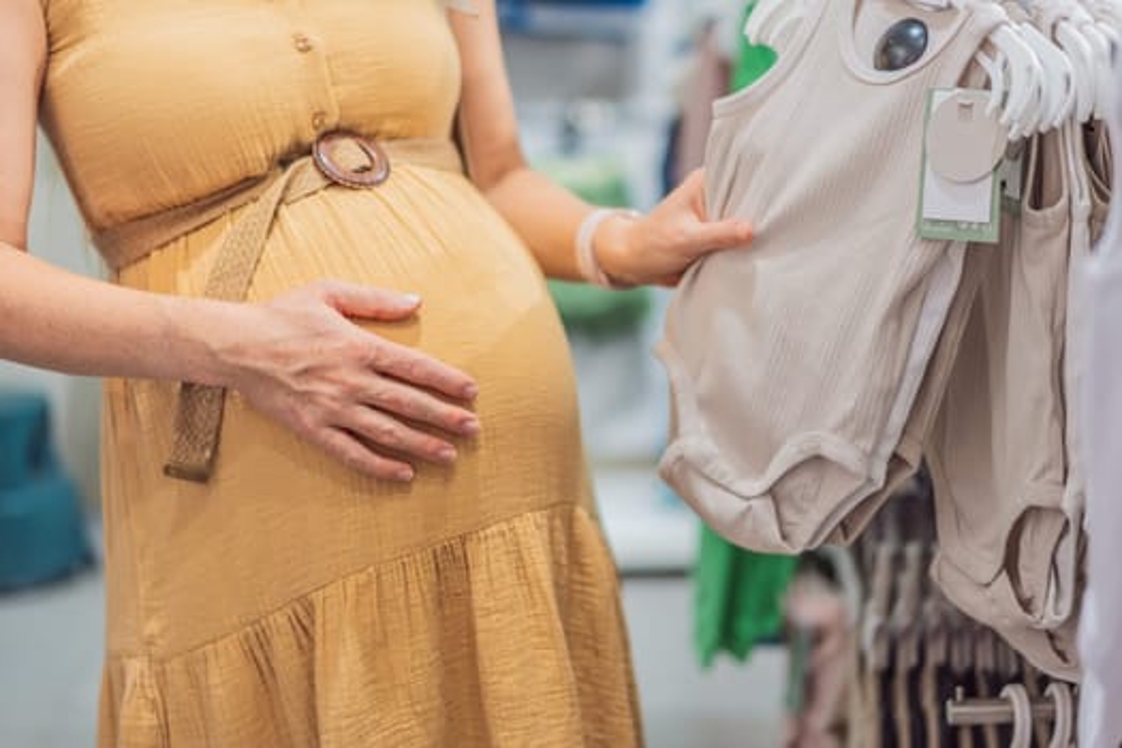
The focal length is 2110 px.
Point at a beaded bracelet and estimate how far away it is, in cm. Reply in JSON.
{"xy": [590, 248], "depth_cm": 154.7}
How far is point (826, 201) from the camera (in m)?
1.353
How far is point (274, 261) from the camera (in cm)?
137.6
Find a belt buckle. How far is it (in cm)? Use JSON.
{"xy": [357, 172], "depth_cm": 141.1}
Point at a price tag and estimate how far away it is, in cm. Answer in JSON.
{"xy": [960, 169], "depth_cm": 129.3}
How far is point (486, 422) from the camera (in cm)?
138.3
